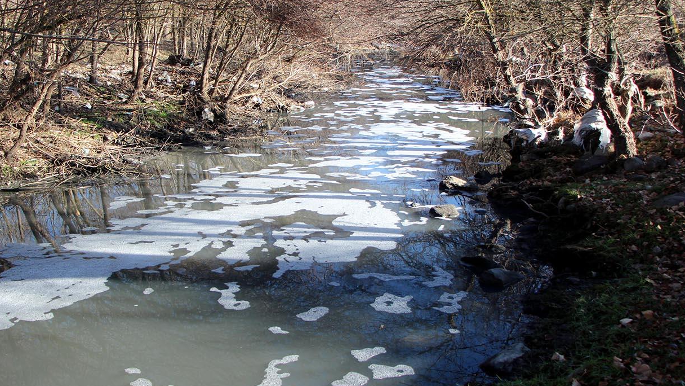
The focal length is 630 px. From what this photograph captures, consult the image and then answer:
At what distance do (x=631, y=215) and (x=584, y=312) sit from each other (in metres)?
2.61

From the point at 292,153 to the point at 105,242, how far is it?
7.26 metres

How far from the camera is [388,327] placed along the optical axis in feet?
22.4

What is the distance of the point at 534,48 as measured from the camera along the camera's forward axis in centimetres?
1547

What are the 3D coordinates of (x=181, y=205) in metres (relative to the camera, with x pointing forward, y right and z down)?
(11.32, -2.94, 0.23)

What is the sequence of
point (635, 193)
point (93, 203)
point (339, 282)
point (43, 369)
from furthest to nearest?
1. point (93, 203)
2. point (635, 193)
3. point (339, 282)
4. point (43, 369)

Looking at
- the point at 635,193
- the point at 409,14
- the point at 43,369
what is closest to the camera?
the point at 43,369

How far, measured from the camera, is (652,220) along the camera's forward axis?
331 inches

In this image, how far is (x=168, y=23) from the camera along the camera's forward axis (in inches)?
782

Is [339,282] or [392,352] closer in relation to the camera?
[392,352]

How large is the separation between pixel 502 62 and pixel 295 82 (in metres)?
11.1

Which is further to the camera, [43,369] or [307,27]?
[307,27]

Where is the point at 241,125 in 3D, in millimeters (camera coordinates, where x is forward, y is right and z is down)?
(19436, -3128, -2089)

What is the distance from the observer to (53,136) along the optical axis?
13.4 metres

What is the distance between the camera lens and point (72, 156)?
1334 cm

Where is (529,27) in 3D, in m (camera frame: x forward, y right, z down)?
(12.07, 3.50, -3.09)

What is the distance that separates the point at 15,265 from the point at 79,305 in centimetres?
190

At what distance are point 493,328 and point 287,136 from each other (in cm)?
1227

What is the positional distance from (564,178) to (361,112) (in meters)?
11.6

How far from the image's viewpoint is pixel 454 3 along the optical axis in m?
14.1

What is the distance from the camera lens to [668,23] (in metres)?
9.23

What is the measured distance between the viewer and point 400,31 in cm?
1677

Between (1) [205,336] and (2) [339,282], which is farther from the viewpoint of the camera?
(2) [339,282]
